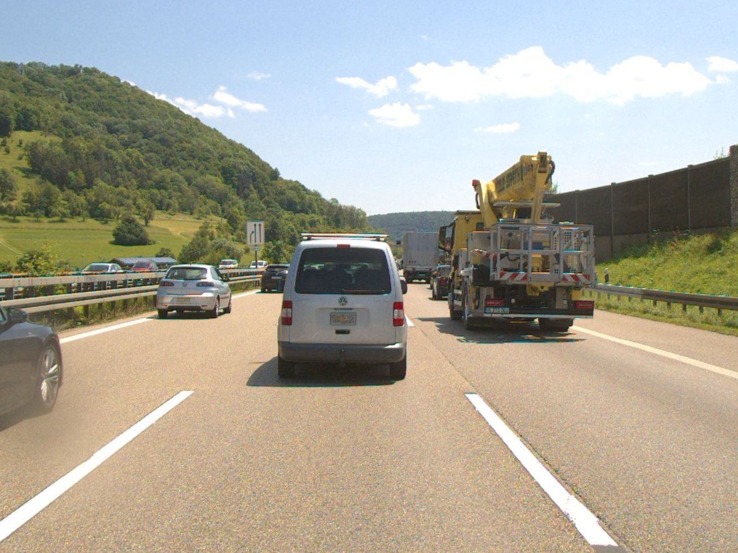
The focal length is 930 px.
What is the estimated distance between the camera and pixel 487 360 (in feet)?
48.2

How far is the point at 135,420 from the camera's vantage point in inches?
350

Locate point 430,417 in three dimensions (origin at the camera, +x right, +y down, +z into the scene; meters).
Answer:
(0.60, 1.33, 9.19)

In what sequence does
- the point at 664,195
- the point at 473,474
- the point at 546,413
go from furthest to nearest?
the point at 664,195, the point at 546,413, the point at 473,474

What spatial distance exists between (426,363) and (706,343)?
675cm

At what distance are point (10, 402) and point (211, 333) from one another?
11649 millimetres

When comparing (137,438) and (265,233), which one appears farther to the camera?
(265,233)

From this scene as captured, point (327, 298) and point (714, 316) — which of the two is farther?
point (714, 316)

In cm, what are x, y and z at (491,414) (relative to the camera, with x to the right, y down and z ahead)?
(129, 138, 971)

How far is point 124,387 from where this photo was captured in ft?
37.2

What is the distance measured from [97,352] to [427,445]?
9377mm

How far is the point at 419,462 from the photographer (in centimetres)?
720

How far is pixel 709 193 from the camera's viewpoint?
1600 inches

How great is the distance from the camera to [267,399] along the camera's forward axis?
1044cm

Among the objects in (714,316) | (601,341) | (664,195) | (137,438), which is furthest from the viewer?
(664,195)

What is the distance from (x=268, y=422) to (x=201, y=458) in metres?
1.54

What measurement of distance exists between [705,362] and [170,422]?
30.2ft

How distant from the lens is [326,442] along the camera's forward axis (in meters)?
7.90

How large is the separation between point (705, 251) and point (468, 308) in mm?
18544

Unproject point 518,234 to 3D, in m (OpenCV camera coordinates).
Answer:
(3.15, -0.83, 19.37)

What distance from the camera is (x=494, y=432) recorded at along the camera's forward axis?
8355 mm

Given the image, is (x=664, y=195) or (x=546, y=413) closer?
(x=546, y=413)

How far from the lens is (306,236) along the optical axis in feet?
43.3
